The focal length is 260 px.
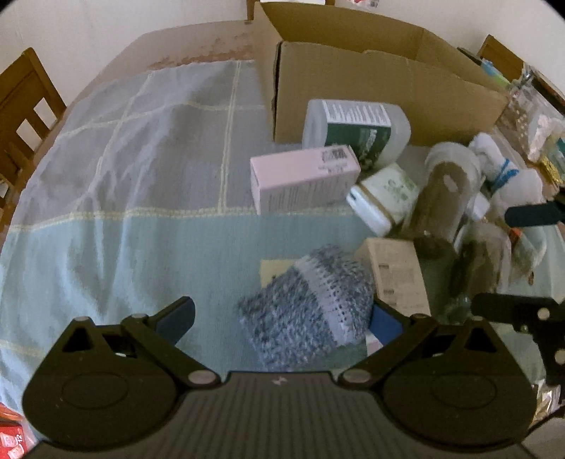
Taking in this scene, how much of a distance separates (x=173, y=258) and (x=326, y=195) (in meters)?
0.124

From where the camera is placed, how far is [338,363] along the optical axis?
153 millimetres

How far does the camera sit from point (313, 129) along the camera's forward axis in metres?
0.200

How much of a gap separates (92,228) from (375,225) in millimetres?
234

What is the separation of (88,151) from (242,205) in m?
0.205

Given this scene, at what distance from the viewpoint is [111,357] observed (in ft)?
0.191

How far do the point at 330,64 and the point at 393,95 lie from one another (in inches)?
2.70

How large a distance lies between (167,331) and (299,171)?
131 mm

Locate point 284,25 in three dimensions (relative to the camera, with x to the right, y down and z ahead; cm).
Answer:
(0.6, -30.3, 28.7)

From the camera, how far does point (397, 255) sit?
161mm

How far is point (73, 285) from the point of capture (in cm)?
15.9

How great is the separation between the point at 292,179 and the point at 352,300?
0.305ft

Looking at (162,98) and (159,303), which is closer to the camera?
(159,303)

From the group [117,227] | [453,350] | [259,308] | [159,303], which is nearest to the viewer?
[453,350]

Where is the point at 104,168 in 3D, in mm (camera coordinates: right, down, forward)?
(-177, -70, 218)

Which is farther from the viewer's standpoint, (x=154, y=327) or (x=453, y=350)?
(x=154, y=327)

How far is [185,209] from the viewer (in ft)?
0.659

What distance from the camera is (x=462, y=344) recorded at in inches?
2.52

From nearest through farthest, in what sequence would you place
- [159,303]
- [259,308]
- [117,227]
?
1. [259,308]
2. [159,303]
3. [117,227]

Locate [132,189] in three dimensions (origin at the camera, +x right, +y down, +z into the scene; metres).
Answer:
(-0.129, -0.042, 0.203)

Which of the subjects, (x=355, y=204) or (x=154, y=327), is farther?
(x=355, y=204)

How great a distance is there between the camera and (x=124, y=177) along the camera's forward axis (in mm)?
210

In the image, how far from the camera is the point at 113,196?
0.199m
